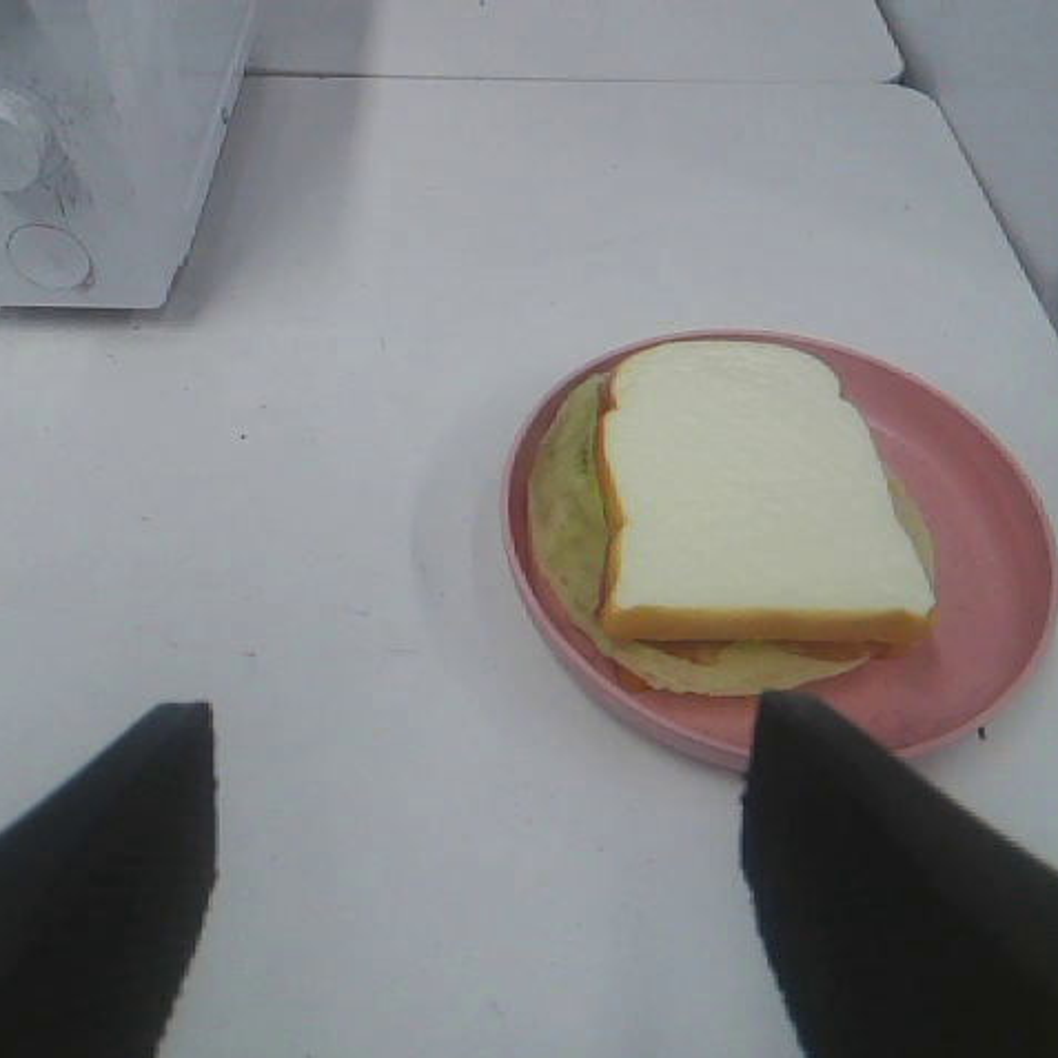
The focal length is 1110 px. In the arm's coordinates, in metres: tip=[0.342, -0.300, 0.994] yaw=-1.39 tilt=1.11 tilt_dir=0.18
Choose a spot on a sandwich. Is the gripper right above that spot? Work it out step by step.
Sandwich: at (748, 511)
Where the gripper would land: below the picture
Gap right in the picture ~ 0.104 m
Gap up in the picture ~ 0.206 m
Picture right, in the arm's axes = (cos(yaw), sin(yaw)) = (cos(-1.39), sin(-1.39)) = (0.180, -0.984)
Picture up, in the arm's axes = (-sin(yaw), cos(yaw)) = (0.984, 0.180)
Move = gap right * picture right + gap up * picture up = 0.104 * (0.180, -0.984) + 0.206 * (0.984, 0.180) = (0.221, -0.065) m
Target = tip + move = (0.342, -0.300) + (0.221, -0.065) = (0.563, -0.365) m
Length of the move = sqrt(0.221**2 + (-0.065)**2) = 0.230 m
Lined up (within 0.02 m)? 0.230 >= 0.02, so no
